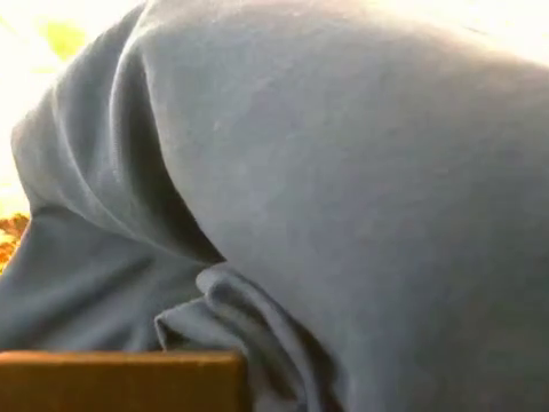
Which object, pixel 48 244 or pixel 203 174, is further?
pixel 48 244

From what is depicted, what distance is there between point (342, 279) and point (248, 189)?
23mm

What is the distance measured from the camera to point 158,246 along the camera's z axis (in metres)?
0.087

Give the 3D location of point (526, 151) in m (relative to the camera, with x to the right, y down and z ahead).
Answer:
(0.036, -0.008, 0.054)

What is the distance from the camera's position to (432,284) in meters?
0.055

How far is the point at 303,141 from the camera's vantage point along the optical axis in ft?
0.206

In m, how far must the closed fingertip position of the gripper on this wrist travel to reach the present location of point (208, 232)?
0.042

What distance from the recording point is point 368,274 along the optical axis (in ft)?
0.190

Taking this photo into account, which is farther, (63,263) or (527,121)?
(63,263)

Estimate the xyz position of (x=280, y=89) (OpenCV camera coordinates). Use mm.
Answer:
(1, -20, 65)

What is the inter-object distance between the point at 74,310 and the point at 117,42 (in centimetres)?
6.7

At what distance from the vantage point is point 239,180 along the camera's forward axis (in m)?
0.068

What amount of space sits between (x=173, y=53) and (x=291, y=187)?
37 millimetres

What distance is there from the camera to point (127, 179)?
0.080 meters

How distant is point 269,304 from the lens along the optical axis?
0.221 feet

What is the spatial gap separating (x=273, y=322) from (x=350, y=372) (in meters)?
0.015

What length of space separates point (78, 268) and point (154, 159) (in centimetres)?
4.0

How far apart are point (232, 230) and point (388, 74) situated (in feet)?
0.123

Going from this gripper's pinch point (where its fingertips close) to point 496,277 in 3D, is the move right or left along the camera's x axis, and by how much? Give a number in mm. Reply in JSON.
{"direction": "right", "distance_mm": 28}

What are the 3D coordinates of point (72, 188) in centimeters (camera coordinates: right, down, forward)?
(-5.3, -0.5, 9.4)

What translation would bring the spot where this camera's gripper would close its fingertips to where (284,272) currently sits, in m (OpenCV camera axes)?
(-0.002, -0.008, -0.044)

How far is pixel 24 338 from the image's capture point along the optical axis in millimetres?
89

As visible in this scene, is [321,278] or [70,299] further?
[70,299]

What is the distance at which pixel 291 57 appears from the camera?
6.5cm
